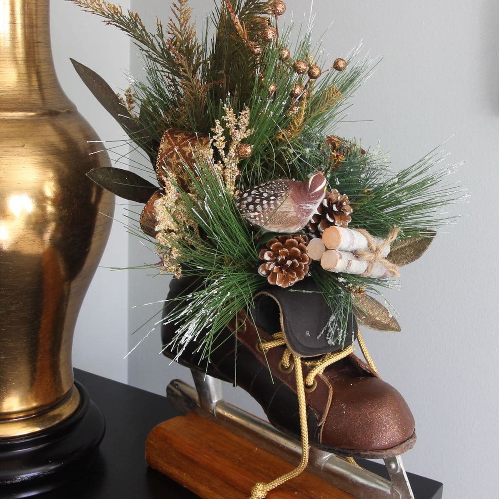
the birch log bundle distance from lens: 32.8 inches
the pine cone at [285, 260] z distance from camera: 33.0 inches
measured depth of the birch log at [352, 264]: 32.8 inches
distance between the surface at [268, 87] and the boot toe cap at [366, 416]: 13.2 inches
the brown leather boot z-depth: 35.0 inches
the brown leather boot at [323, 366] to the birch log bundle at [345, 253] straight line: 5.0 inches
dist the bird figurine at [282, 203] to the birch log at [352, 264]: 3.4 inches
